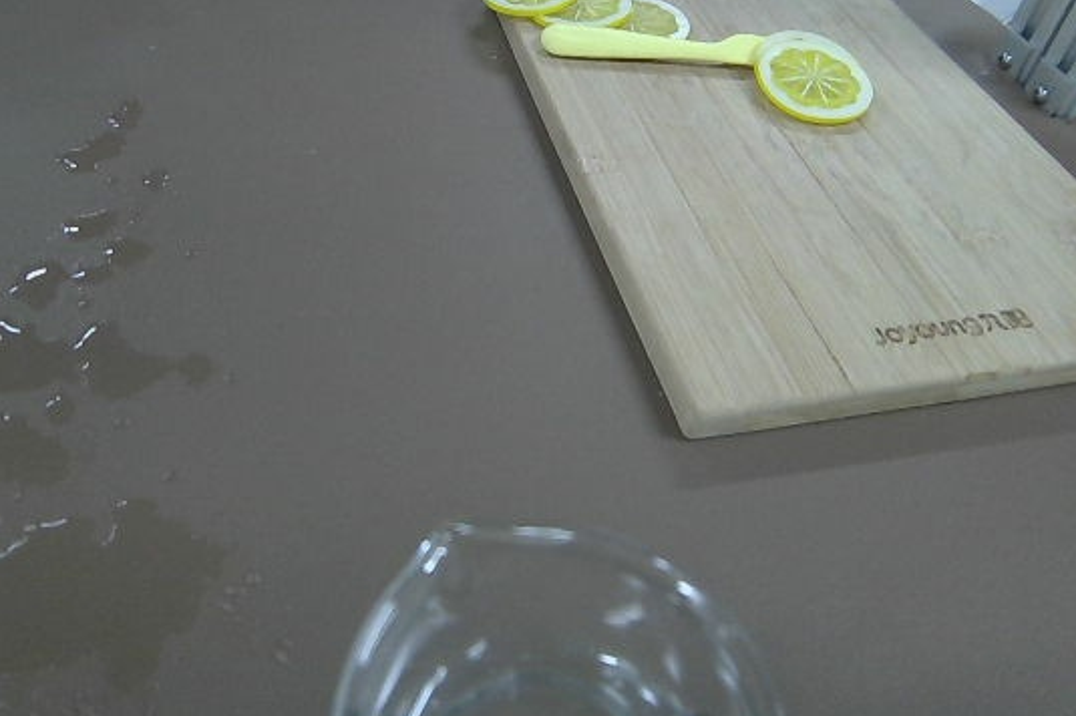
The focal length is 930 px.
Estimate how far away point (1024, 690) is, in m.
0.29
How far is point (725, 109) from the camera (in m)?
0.47
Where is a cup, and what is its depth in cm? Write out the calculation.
Location: (517, 632)
Endpoints: (361, 630), (741, 630)
Size in pixels = 741 − 361 = 380 px
Physical size ≈ 12.1 cm
Depth = focal length × physical size ÷ size in pixels = 930 × 12.1 ÷ 380 = 29.6 cm
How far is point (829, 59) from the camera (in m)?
0.49
